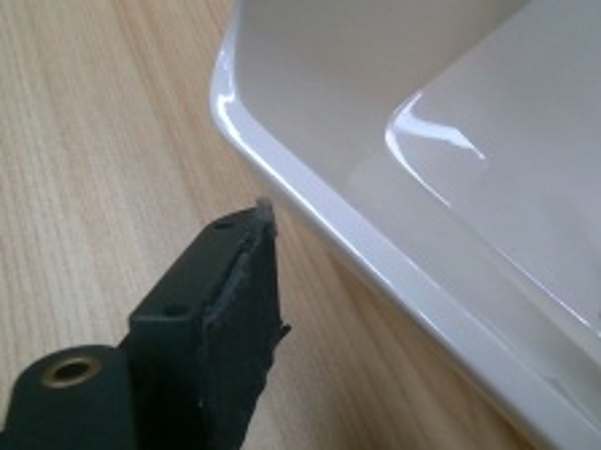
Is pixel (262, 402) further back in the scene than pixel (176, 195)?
nope
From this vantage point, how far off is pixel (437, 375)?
around 5.3 in
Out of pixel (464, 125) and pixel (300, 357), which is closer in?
pixel (300, 357)
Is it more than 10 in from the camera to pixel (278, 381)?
nope
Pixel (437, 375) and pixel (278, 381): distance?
around 1.5 in
